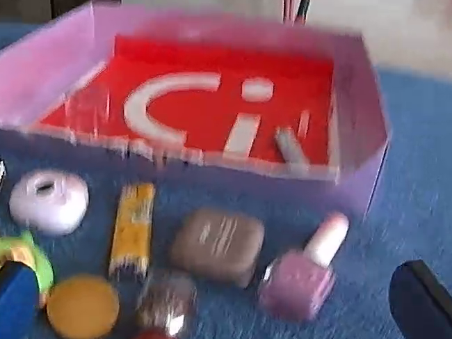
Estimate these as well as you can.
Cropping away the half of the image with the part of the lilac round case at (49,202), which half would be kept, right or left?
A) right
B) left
A
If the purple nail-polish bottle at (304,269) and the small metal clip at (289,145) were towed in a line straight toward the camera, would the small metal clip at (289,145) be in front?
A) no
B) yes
A
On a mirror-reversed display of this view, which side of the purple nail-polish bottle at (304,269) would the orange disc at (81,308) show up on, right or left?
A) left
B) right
B
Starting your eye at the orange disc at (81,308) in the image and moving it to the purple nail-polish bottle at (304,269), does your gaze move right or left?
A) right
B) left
A
